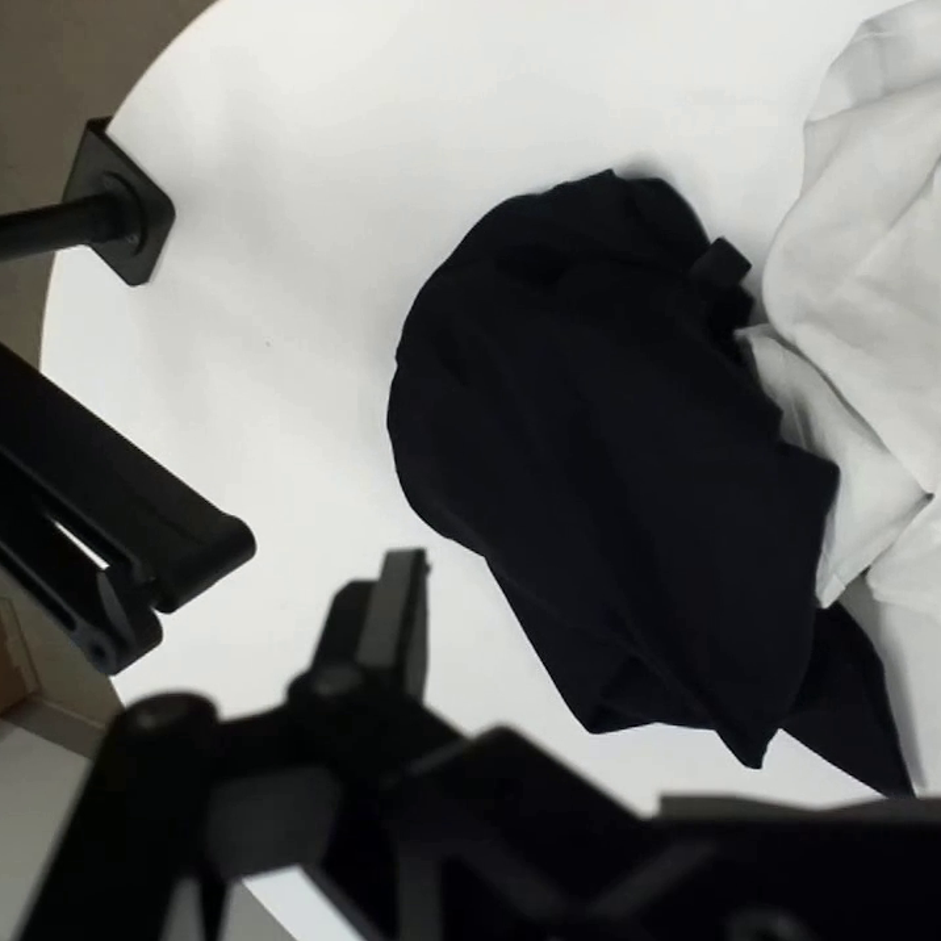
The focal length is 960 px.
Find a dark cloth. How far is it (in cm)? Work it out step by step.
Pixel: (611, 460)
Opposite edges: (500, 205), (746, 766)
Apparent size = √((746 − 500)² + (766 − 205)²) = 613 px
Physical size ≈ 31.2 cm
Distance from the camera = focal length × physical size ÷ apparent size = 960 × 31.2 ÷ 613 = 48.9 cm
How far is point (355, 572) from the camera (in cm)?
70.5
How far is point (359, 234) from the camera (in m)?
0.585
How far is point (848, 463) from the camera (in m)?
0.414
